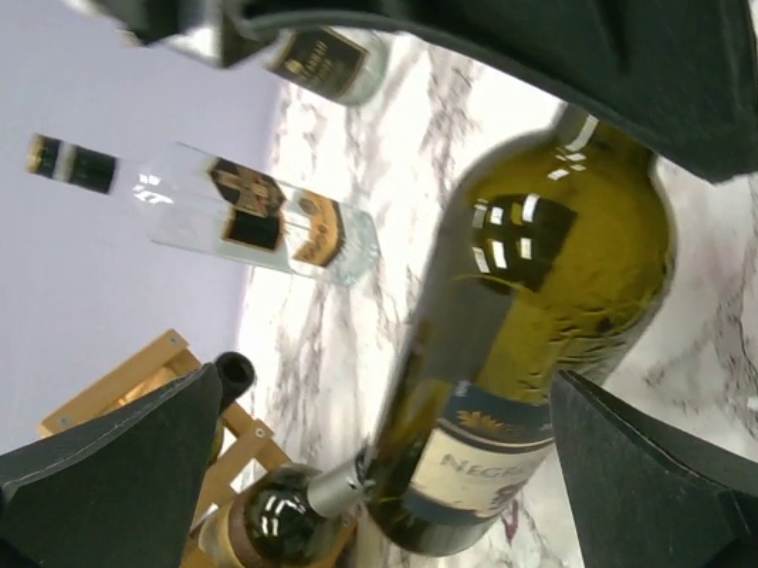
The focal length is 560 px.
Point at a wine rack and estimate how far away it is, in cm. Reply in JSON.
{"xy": [166, 359], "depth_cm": 44.8}
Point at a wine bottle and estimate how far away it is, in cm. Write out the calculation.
Position in the image: (283, 523)
Opposite edges: (262, 476), (321, 558)
Size in pixels = sqrt((321 - 262)^2 + (558 - 476)^2) = 101 px
True size ≈ 7.3 cm
Depth = focal length * true size / size in pixels = 560 * 7.3 / 101 = 40.5 cm
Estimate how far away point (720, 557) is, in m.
0.07
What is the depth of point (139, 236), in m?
0.70
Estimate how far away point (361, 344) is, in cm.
52.4
